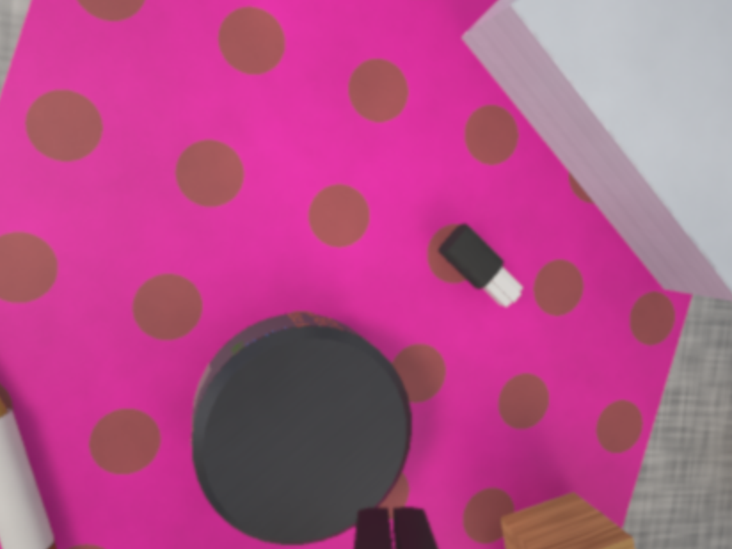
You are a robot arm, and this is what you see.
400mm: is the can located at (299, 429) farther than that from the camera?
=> No
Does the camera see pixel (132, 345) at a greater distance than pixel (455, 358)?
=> No
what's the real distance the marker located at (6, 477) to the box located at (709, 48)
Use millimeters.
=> 319mm
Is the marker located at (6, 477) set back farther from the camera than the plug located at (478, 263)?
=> No
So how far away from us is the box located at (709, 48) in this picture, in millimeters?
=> 239mm
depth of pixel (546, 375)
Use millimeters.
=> 287mm
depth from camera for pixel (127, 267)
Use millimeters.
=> 227mm
